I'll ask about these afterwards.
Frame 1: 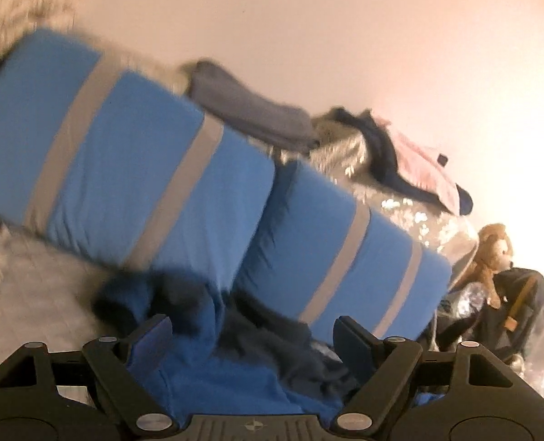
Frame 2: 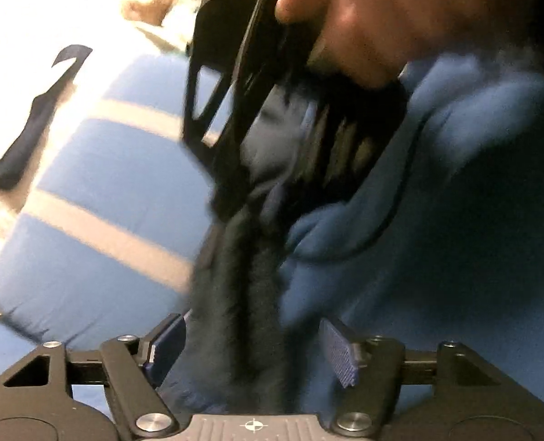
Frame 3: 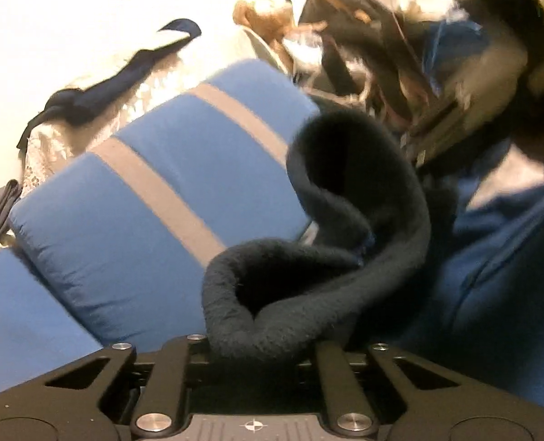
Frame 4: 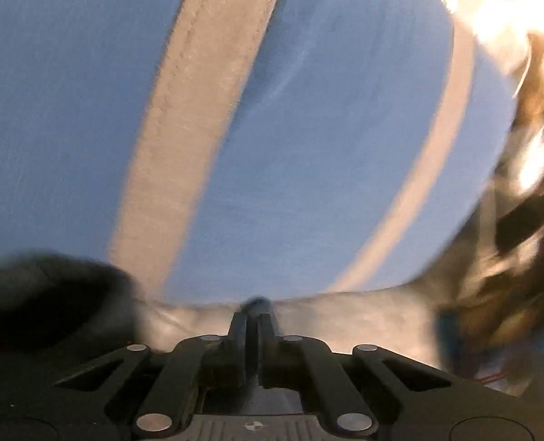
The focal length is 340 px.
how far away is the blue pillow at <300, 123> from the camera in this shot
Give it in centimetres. 20.1 cm.
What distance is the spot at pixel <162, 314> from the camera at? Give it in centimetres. 24.7 cm.
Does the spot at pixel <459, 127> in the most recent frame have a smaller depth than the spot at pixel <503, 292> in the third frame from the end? No.
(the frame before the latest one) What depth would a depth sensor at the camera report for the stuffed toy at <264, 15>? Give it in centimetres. 89.0 cm.
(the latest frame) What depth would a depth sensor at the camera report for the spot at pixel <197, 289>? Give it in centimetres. 24.8 cm.
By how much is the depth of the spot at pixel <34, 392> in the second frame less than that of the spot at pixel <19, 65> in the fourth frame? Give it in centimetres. 5.6 cm.
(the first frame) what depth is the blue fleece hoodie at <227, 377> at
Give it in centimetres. 47.7 cm.
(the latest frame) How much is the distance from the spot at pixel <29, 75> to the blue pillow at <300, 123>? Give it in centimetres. 15.4 cm.
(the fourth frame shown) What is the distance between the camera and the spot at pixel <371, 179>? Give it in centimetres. 25.7 cm.
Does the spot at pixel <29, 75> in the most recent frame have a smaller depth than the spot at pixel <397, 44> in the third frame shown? Yes.
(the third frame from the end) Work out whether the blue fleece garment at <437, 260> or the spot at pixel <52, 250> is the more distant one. The spot at pixel <52, 250>.
